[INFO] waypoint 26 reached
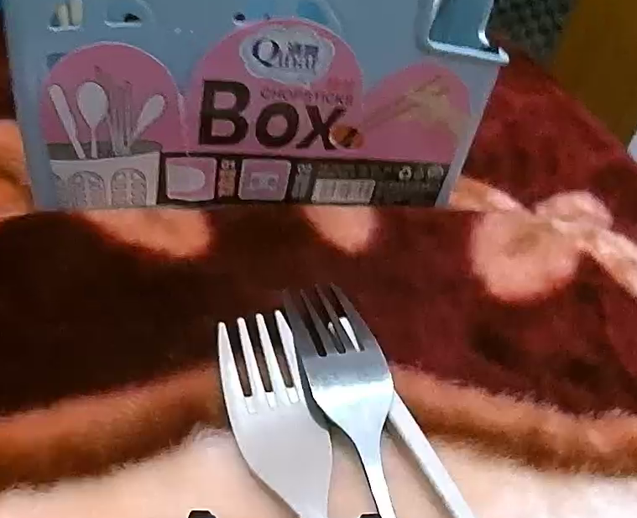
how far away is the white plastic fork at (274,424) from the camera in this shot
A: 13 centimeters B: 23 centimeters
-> A
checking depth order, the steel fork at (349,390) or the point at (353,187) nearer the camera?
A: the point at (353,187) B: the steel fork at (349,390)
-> B
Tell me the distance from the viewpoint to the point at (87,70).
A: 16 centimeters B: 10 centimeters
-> A
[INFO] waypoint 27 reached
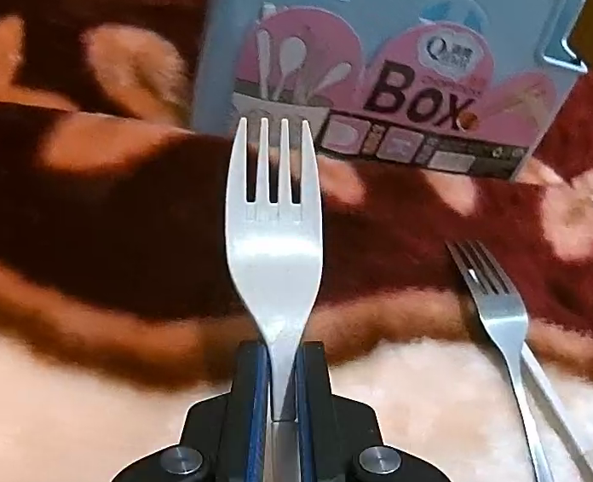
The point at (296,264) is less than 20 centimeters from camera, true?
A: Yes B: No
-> A
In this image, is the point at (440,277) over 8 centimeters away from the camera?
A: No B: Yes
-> B
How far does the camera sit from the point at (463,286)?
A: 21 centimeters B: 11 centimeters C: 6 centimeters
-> A
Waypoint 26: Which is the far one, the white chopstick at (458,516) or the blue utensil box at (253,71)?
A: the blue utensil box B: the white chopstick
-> A
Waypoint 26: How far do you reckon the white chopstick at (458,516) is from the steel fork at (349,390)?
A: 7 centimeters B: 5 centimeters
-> B
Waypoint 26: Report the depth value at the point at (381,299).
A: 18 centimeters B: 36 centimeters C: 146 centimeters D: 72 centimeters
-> A
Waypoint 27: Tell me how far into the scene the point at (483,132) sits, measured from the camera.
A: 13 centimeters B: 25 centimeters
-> B
